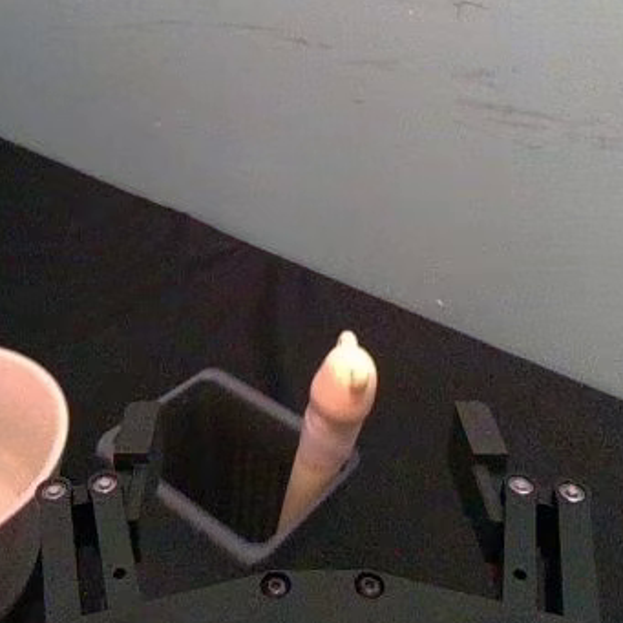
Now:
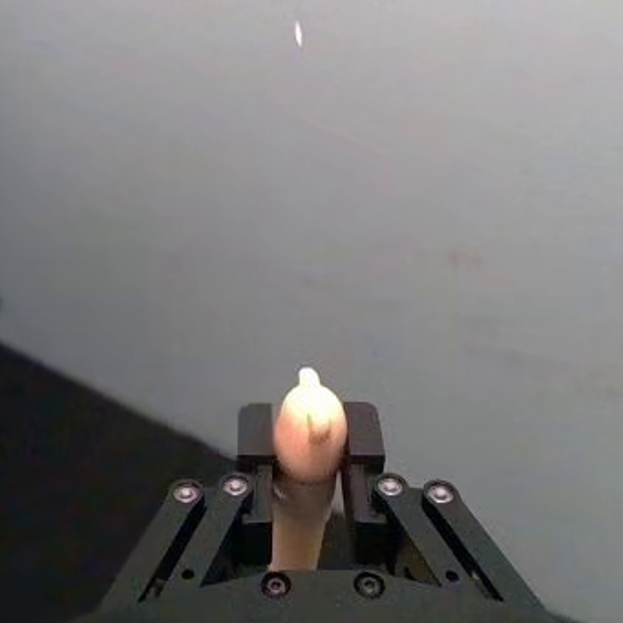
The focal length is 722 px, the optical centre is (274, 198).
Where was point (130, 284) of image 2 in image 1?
[113, 55]
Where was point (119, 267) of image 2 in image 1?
[102, 38]
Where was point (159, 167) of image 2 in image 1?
out of view
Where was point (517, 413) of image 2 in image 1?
[507, 167]
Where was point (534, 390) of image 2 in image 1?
[526, 142]
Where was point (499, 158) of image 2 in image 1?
out of view
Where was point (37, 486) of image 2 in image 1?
[20, 243]
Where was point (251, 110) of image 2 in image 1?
out of view
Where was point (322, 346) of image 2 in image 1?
[312, 109]
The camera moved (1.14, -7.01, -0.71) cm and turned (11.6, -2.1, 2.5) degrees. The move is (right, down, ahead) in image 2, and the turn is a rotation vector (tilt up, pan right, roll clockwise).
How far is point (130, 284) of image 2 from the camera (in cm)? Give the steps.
Match in image 1: (113, 55)
Lens distortion: small
Corrected for the turn = (113, 55) rotated by (-11.6, 2.1, -2.5) degrees = (141, 210)
Shift in y = 210 - 284 = -74 px
Pixels from centre = 210 - 198 = 12 px
Depth = (focal length · move down - pixels from centre · move ahead) / shift = (722 · (-7.01) - 12 · (-0.71)) / (-74) = (-5061.22 - (-8.52)) / (-74) = -5052.7 / (-74) = 68.3 cm
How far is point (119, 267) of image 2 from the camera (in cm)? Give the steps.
Match in image 1: (102, 38)
Lens distortion: small
Corrected for the turn = (102, 38) rotated by (-11.6, 2.1, -2.5) degrees = (130, 194)
Shift in y = 194 - 267 = -73 px
Pixels from centre = 194 - 198 = -4 px
Depth = (focal length · move down - pixels from centre · move ahead) / shift = (722 · (-7.01) - (-4) · (-0.71)) / (-73) = (-5061.22 - 2.84) / (-73) = -5064.06 / (-73) = 69.4 cm
